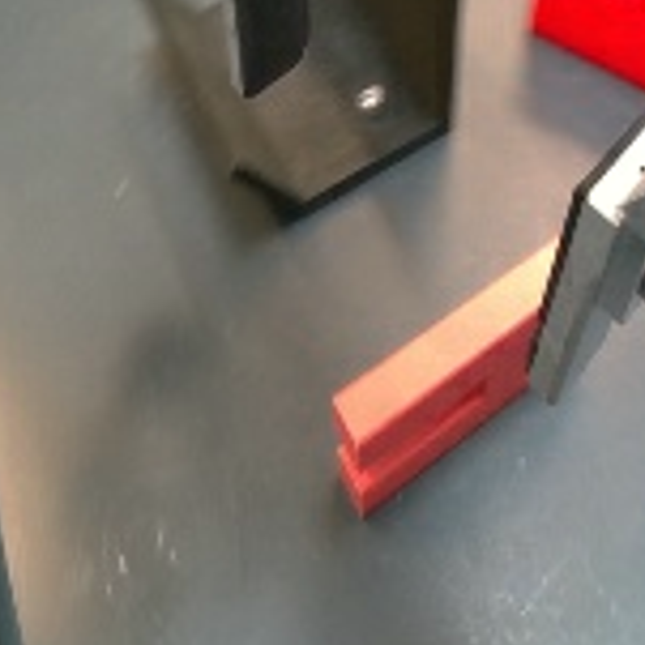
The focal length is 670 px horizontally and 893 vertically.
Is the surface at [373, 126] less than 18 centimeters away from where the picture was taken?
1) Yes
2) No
2)
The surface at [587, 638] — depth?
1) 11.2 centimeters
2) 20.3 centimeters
2)
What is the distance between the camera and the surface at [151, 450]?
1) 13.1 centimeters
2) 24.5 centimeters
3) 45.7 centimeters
2)
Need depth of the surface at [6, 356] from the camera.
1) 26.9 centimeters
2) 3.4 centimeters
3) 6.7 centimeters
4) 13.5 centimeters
1)
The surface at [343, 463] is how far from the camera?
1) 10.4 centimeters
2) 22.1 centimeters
2)
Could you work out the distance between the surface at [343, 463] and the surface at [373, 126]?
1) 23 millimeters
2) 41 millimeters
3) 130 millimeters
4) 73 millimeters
3)
